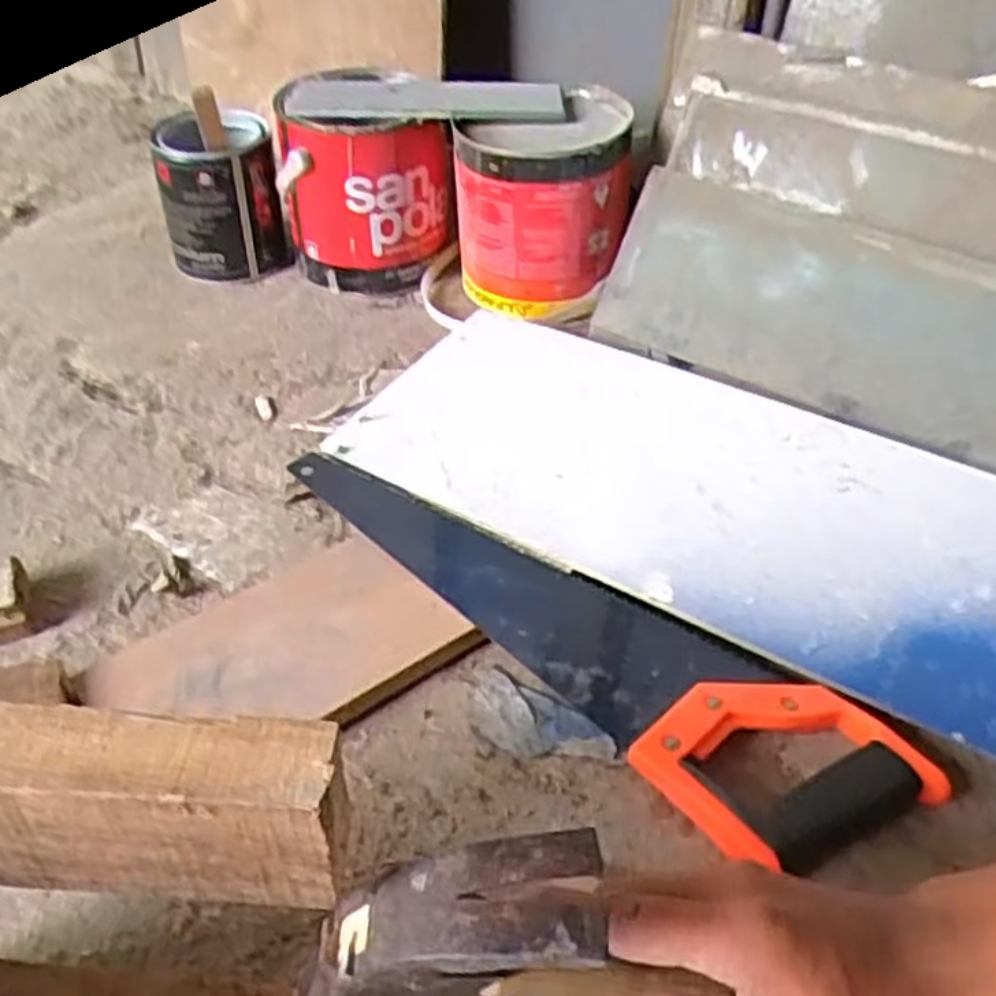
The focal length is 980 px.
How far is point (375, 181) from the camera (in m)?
0.810
